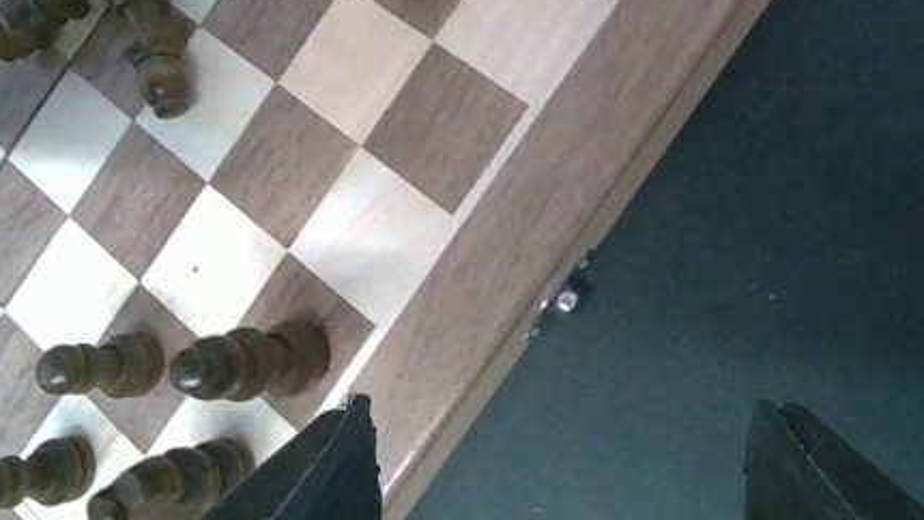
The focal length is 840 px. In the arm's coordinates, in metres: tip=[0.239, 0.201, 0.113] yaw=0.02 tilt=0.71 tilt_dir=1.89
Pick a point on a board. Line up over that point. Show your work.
Board: at (390, 168)
Where the gripper would land: (670, 399)
Gap right in the image: about -0.061 m
Gap up in the image: about 0.052 m
Image right, in the arm's axes = (cos(yaw), sin(yaw)) = (cos(0.02), sin(0.02)) = (1.000, 0.020)
Image up, in the arm's axes = (-sin(yaw), cos(yaw)) = (-0.020, 1.000)
Move = gap right * image right + gap up * image up = -0.061 * (1.000, 0.020) + 0.052 * (-0.020, 1.000) = (-0.062, 0.051) m
Target = tip + move = (0.239, 0.201) + (-0.062, 0.051) = (0.177, 0.252) m
Length of the move = sqrt((-0.062)^2 + 0.051^2) = 0.080 m
Lined up already (within 0.02 m)? 0.080 >= 0.02, so no
